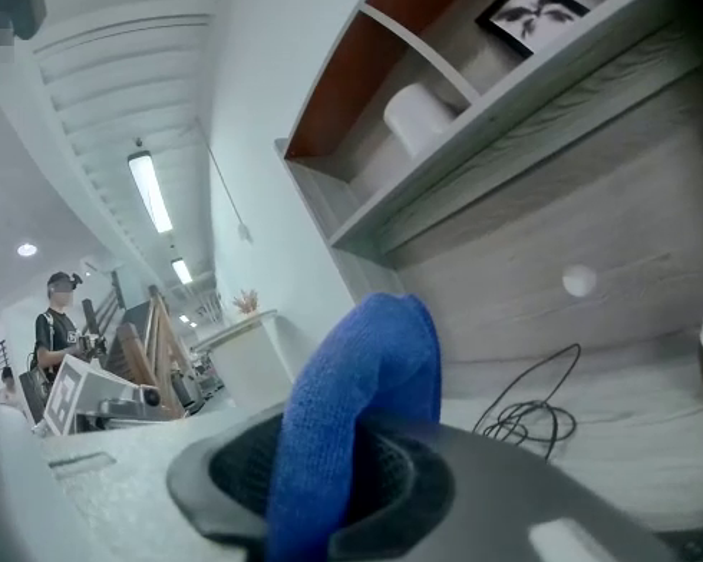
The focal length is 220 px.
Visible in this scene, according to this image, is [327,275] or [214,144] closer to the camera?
[327,275]

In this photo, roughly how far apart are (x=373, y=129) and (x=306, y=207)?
0.208m

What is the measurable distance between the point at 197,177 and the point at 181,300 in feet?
8.228

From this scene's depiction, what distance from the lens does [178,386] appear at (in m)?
2.214

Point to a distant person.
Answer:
(56,321)

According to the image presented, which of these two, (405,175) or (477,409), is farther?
(477,409)

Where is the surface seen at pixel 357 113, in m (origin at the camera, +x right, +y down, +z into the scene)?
(0.022, -0.337, 0.382)

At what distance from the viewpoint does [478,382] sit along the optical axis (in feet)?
1.111

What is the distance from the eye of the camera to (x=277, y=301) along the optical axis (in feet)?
4.502

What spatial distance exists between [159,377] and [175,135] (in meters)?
2.589

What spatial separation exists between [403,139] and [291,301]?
1054 mm

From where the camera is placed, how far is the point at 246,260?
1.625m

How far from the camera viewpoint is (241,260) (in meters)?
1.729

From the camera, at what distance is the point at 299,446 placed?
0.062 m

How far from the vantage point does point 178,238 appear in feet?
8.809

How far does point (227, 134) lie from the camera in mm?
1056

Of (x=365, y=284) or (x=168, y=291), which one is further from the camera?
(x=168, y=291)

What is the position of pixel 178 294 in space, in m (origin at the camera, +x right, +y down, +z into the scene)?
(-3.195, 0.230, 3.258)
